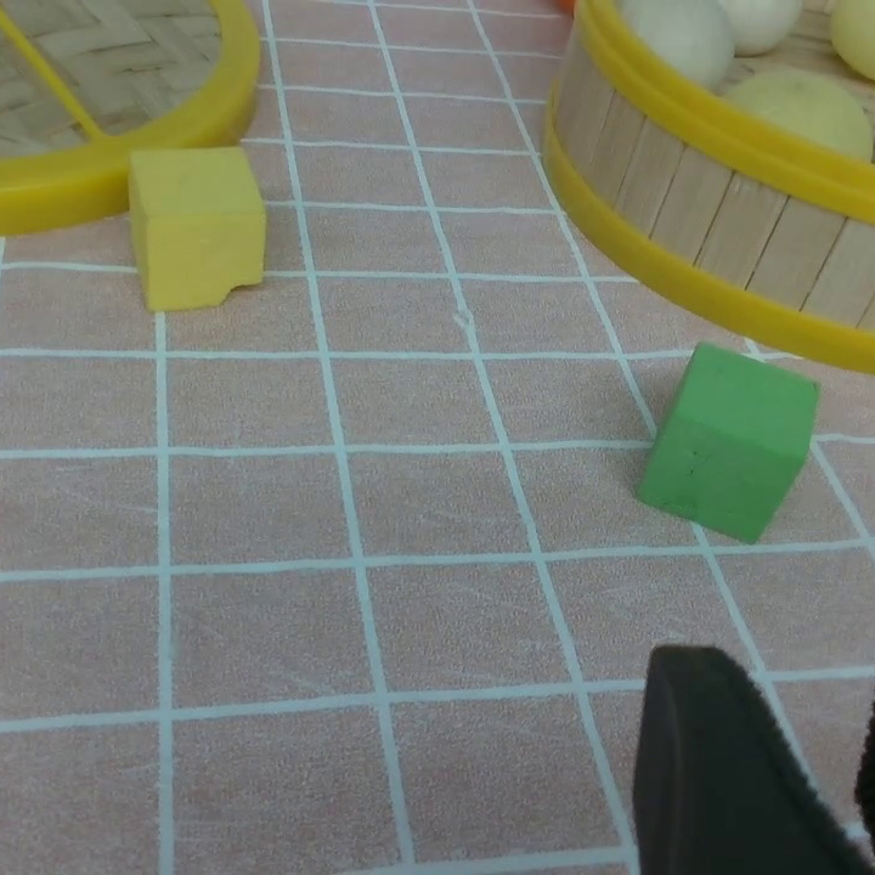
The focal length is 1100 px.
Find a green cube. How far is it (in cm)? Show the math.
Position in the image: (729, 453)
Opposite edges: (701, 524), (765, 363)
Size in pixels = sqrt((765 - 701)^2 + (524 - 363)^2) = 173 px
Real size: about 5.0 cm
Distance = focal length * real size / size in pixels = 1100 * 5.0 / 173 = 31.8 cm
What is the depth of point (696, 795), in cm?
8.8
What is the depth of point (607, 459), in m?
0.34
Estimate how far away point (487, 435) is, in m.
0.34
